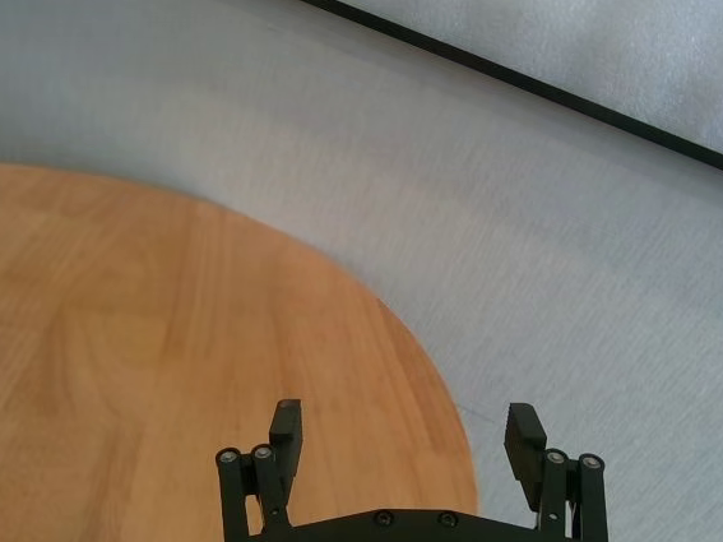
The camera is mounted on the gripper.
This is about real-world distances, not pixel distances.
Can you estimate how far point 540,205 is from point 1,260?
47.0 centimeters.
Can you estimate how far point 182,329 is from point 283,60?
29.6 centimeters.
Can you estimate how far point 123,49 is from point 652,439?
73.5 centimeters.
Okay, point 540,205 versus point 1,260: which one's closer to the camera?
Point 1,260.
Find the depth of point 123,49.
56.3 centimeters.
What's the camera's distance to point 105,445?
28.2 centimeters.
